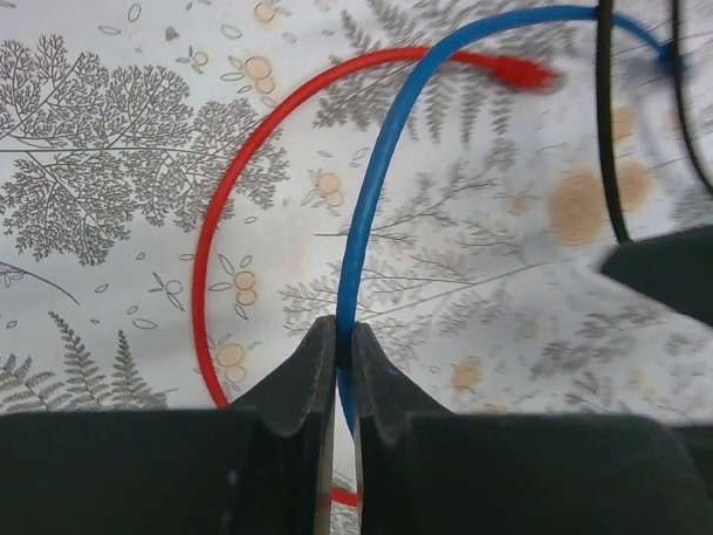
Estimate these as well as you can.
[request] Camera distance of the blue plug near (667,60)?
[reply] Approx. 281 millimeters
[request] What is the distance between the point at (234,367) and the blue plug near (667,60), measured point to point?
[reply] Approx. 308 millimeters
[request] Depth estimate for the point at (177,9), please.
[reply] Approx. 191 millimeters
